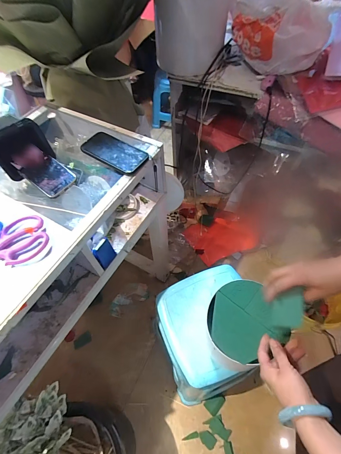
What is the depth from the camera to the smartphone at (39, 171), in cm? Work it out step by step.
Opposite edges: (17, 152), (66, 190)
Physical span parallel to the image plane ≈ 13.3 cm
Span in pixels = √((66 − 17)² + (190 − 152)²) = 62 px
Focal length ≈ 250 px
Distance = focal length × physical span / span in pixels = 250 × 13.3 / 62 = 53.6 cm
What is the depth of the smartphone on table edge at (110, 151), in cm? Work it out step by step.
Opposite edges: (86, 140), (141, 166)
Physical span parallel to the image plane ≈ 14.2 cm
Span in pixels = √((141 − 86)² + (166 − 140)²) = 61 px
Distance = focal length × physical span / span in pixels = 250 × 14.2 / 61 = 58.2 cm
